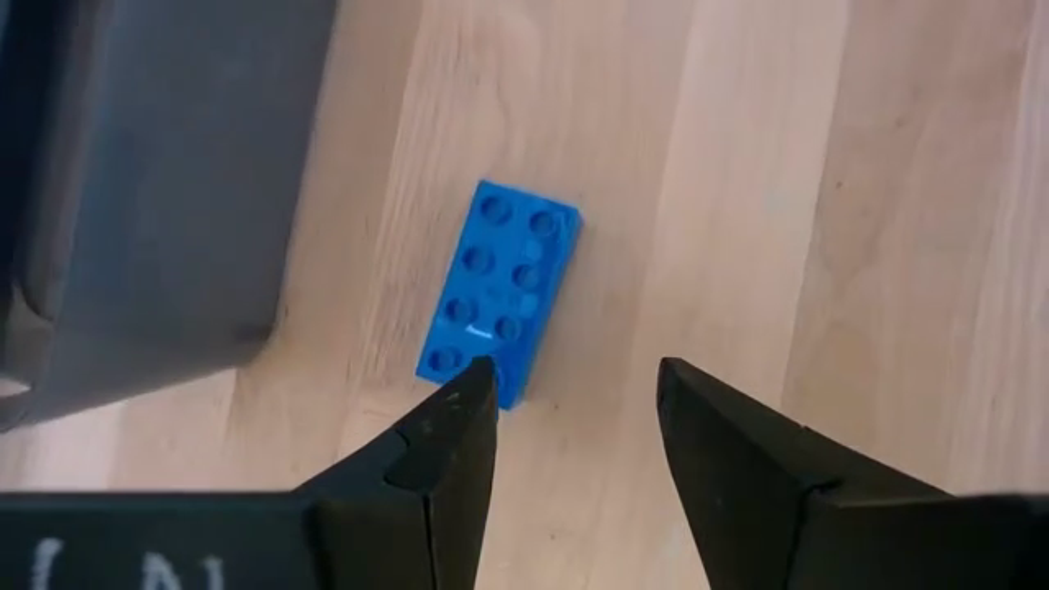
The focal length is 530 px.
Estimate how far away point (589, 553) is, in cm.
16.7
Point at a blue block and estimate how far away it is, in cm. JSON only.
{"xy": [515, 246], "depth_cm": 15.6}
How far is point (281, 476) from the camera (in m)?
0.190
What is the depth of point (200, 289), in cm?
15.3
